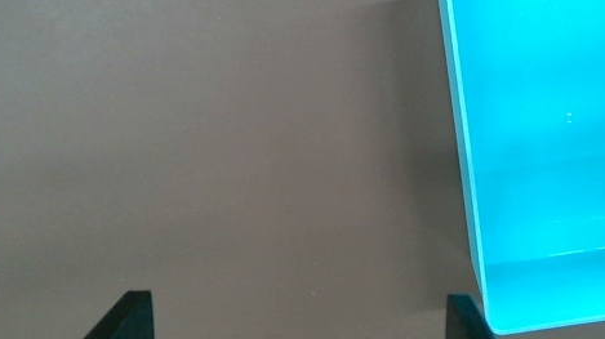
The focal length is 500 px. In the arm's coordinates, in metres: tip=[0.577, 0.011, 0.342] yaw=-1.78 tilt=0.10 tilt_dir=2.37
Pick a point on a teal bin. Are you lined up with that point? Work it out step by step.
Teal bin: at (596, 52)
Spot straight below the gripper: (341, 113)
Error right in the picture ~ 0.247 m
Error up in the picture ~ 0.059 m
Picture right, in the arm's axes = (cos(yaw), sin(yaw)) = (cos(-1.78), sin(-1.78)) = (-0.208, -0.978)
Picture up, in the arm's axes = (-sin(yaw), cos(yaw)) = (0.978, -0.208)
Move = error right * picture right + error up * picture up = 0.247 * (-0.208, -0.978) + 0.059 * (0.978, -0.208) = (0.006, -0.254) m
Target = tip + move = (0.577, 0.011) + (0.006, -0.254) = (0.583, -0.243) m
Distance to move = sqrt(0.006**2 + (-0.254)**2) = 0.254 m
Lined up (within 0.02 m)? 0.254 >= 0.02, so no
